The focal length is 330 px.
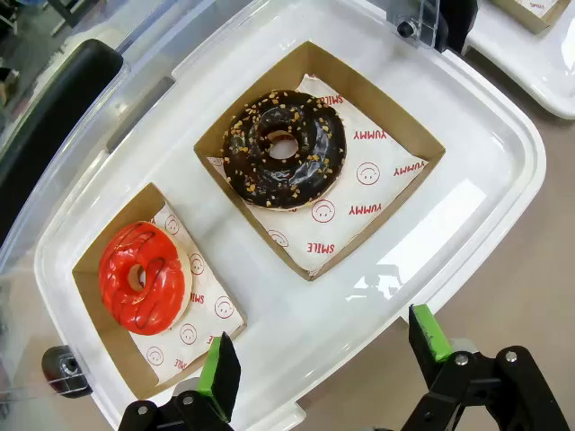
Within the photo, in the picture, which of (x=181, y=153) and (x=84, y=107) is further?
(x=181, y=153)

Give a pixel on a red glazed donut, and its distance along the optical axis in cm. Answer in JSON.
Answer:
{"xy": [145, 277], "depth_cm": 24.8}

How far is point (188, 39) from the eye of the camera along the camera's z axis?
286 mm

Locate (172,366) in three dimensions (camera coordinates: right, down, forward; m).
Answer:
(-0.098, 0.126, 0.248)

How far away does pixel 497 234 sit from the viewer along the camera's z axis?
19.6 cm

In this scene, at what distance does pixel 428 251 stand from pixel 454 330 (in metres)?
0.066

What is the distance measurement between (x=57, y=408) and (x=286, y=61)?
0.470 meters

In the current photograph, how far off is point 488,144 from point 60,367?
42.3 cm

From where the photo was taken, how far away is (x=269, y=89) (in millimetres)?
248

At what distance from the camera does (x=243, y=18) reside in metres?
0.283

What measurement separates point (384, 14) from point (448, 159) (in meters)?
0.140

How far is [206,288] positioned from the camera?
0.253m

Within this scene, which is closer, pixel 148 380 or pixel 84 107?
pixel 84 107

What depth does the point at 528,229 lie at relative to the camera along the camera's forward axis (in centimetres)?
21.1

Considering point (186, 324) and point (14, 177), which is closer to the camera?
point (14, 177)

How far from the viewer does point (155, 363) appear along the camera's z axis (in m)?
0.253

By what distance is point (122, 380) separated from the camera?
25.1 cm

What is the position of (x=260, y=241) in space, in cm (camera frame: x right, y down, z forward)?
(-2.0, 1.7, 25.3)
